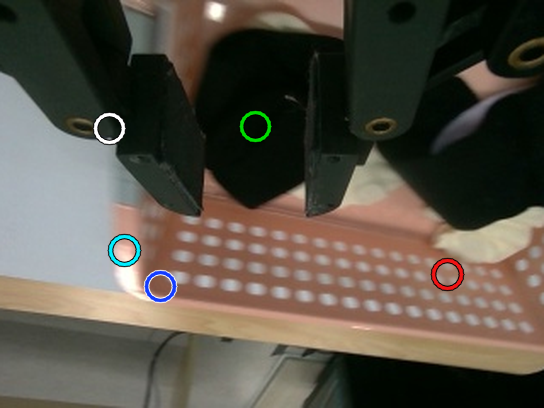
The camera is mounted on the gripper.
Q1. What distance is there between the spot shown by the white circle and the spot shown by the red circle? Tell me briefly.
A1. About 258 mm.

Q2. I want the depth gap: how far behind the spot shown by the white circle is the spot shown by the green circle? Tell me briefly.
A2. I'd say 124 mm.

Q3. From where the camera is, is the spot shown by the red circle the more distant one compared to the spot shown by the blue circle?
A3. Yes.

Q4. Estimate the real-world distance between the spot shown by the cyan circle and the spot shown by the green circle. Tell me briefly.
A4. Estimated: 90 mm.

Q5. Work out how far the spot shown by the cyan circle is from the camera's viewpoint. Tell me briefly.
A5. That's 173 mm.

